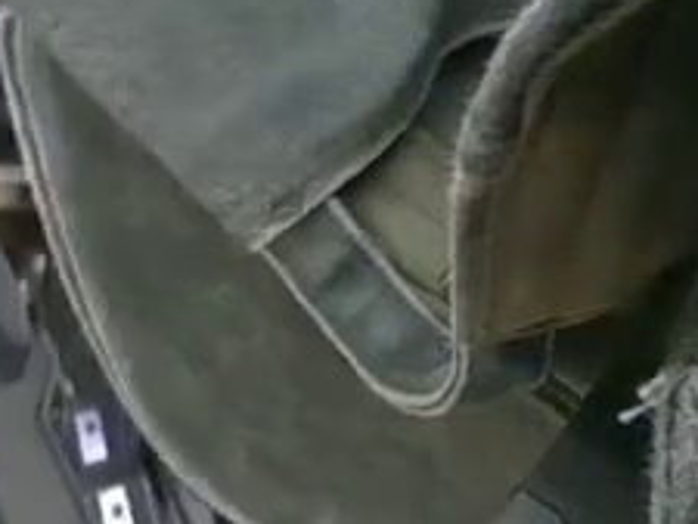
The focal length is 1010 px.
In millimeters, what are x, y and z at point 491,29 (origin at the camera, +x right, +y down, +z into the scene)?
(18, -29, 126)

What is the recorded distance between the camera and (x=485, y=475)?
13.4 centimetres

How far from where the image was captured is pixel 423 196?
0.130 meters

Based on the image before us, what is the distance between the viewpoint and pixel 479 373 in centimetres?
11.3

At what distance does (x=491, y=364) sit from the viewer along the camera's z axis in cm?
11.2

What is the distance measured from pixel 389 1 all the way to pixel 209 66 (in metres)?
0.024

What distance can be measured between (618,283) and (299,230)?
48mm

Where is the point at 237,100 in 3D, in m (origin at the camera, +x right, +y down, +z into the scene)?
(-0.013, -0.020, 0.133)

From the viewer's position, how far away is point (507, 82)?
8.3cm

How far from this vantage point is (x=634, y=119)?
0.290ft

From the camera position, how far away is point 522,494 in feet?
0.240

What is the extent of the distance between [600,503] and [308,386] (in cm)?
8.0

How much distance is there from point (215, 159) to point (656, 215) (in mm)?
61

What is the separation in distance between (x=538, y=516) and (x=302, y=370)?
8.0cm

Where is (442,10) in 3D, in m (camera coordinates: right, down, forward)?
(0.012, -0.032, 0.127)

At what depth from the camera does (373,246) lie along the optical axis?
0.133 meters

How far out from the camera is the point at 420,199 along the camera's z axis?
0.130 meters

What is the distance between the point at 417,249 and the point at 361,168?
1.2 cm
